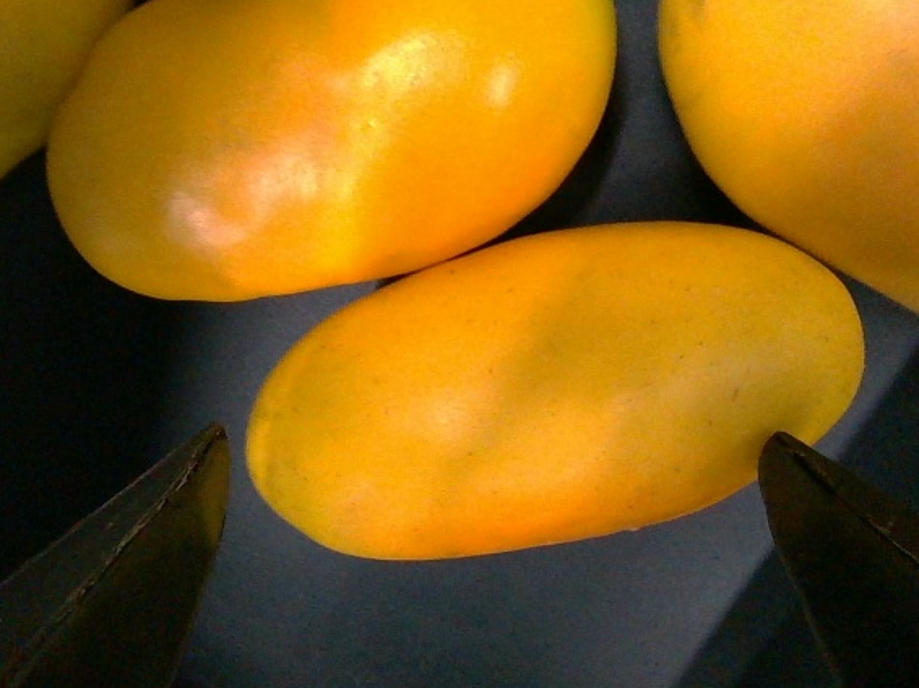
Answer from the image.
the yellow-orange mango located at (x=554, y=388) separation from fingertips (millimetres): 14
